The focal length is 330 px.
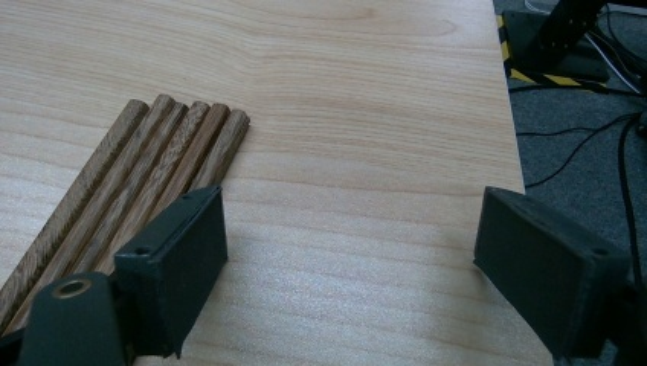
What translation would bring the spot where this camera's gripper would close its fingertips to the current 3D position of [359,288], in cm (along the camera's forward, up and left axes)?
(-1.2, -2.6, -0.2)

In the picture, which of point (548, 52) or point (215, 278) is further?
point (548, 52)

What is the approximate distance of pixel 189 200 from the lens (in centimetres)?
7.9

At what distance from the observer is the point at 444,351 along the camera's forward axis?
0.09 meters

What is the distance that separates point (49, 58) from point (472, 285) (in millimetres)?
189

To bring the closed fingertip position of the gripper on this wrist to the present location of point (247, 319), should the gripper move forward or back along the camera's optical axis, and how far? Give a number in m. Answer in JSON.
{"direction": "back", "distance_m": 0.018}

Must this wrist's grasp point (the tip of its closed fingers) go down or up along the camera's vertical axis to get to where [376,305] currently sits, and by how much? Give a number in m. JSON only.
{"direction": "down", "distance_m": 0.030}

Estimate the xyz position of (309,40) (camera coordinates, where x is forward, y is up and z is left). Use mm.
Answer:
(156, 67, 6)

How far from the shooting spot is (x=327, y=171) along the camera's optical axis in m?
0.12

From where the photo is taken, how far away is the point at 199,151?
114 mm

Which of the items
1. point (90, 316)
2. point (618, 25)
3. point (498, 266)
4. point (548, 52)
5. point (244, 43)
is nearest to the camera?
point (90, 316)

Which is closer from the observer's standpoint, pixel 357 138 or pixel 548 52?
pixel 357 138

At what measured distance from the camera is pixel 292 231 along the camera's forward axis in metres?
0.11

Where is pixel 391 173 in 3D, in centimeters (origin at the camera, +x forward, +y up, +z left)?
(12.2, 0.3, -2.5)

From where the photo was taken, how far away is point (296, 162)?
0.12 meters

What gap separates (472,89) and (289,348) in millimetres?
127

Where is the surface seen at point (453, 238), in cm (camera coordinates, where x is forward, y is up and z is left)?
(11.0, -1.9, -4.4)

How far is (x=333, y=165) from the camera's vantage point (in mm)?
122

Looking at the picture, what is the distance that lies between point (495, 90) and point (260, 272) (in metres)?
0.12

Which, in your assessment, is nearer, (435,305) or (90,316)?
(90,316)

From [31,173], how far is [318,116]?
0.10 meters

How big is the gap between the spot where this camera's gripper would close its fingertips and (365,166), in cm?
1.7

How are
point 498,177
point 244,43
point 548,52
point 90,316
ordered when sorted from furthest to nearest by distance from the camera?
point 548,52 → point 244,43 → point 498,177 → point 90,316

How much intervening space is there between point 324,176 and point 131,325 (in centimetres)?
7.6

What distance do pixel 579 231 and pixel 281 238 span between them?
77mm

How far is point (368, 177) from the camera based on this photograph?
0.12 meters

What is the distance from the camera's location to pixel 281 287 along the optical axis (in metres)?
0.10
